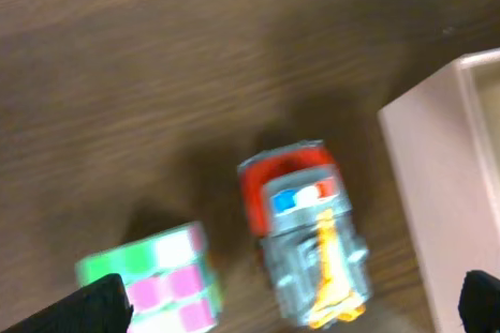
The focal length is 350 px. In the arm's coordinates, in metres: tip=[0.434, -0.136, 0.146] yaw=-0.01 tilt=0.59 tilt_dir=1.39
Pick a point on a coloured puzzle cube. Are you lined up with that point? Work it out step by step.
Coloured puzzle cube: at (160, 263)
Where the gripper would land: (276, 253)
Gap right in the picture: about -0.060 m
Gap up in the picture: about -0.007 m
Picture right, in the arm's axes = (cos(yaw), sin(yaw)) = (cos(-0.01), sin(-0.01)) = (1.000, -0.010)
Picture up, in the arm's axes = (-sin(yaw), cos(yaw)) = (0.010, 1.000)
Move = gap right * picture right + gap up * picture up = -0.060 * (1.000, -0.010) + (-0.007) * (0.010, 1.000) = (-0.060, -0.006) m
New position = tip + move = (0.434, -0.136) + (-0.060, -0.006) = (0.374, -0.142) m
Length of the move = sqrt((-0.060)^2 + (-0.006)^2) = 0.060 m
Lined up (within 0.02 m)? 0.060 >= 0.02, so no
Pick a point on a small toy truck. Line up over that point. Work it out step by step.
Small toy truck: at (314, 253)
Where the gripper would land: (276, 253)
Gap right in the picture: about 0.020 m
Gap up in the picture: about 0.001 m
Picture right, in the arm's axes = (cos(yaw), sin(yaw)) = (cos(-0.01), sin(-0.01)) = (1.000, -0.010)
Picture up, in the arm's axes = (-sin(yaw), cos(yaw)) = (0.010, 1.000)
Move = gap right * picture right + gap up * picture up = 0.020 * (1.000, -0.010) + 0.001 * (0.010, 1.000) = (0.020, 0.001) m
New position = tip + move = (0.434, -0.136) + (0.020, 0.001) = (0.454, -0.135) m
Length of the move = sqrt(0.020^2 + 0.001^2) = 0.02002 m
Lined up to begin with (within 0.02 m)? 0.02002 >= 0.02, so no
